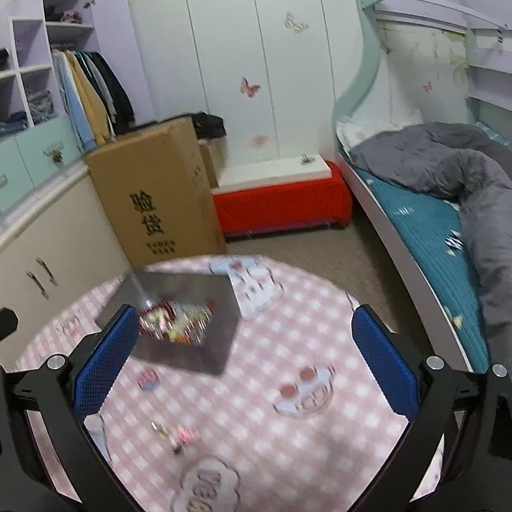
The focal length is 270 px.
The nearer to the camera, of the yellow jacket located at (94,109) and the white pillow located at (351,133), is the yellow jacket.
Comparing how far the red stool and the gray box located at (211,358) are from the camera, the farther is the red stool.
